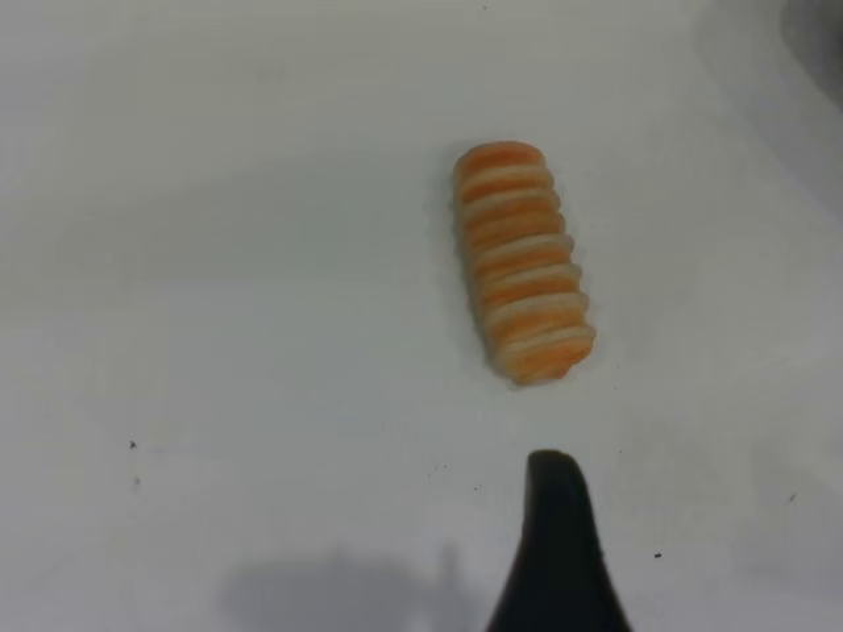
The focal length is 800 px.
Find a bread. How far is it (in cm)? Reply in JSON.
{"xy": [523, 261], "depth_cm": 45.9}
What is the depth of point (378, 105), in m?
0.525
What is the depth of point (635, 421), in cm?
47.5
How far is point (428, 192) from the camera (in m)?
0.510
